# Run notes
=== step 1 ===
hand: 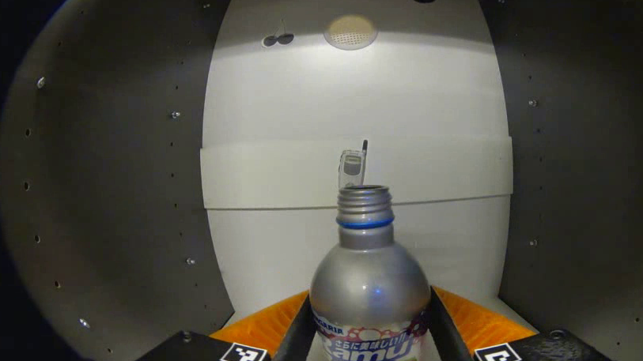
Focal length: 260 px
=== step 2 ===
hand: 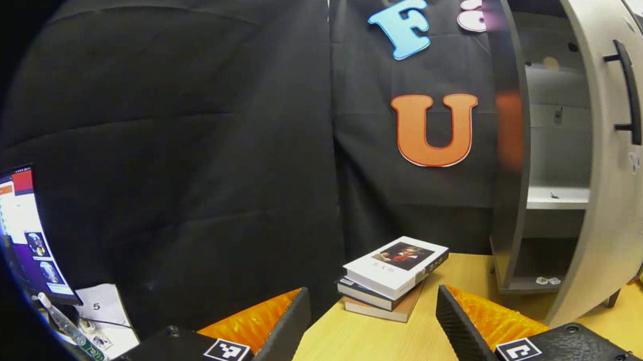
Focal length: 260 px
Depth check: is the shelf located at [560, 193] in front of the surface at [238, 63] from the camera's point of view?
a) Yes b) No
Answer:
a)
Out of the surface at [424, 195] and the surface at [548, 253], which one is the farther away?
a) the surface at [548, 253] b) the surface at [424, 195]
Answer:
b)
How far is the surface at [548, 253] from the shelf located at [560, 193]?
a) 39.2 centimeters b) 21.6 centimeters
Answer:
b)
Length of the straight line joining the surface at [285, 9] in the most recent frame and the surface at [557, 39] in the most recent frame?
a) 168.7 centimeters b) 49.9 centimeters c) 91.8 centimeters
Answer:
c)
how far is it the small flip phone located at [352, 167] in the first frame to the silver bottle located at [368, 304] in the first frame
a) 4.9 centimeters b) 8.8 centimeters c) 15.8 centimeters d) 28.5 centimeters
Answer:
c)
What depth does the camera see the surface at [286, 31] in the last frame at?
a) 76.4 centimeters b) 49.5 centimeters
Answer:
a)
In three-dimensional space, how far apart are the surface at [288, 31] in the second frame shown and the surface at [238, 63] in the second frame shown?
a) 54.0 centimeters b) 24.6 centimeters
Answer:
b)
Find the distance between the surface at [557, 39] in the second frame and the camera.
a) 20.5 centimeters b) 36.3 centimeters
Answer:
b)
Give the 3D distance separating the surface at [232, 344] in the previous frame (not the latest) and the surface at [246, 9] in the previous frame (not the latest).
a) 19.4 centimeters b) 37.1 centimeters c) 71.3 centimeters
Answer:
b)
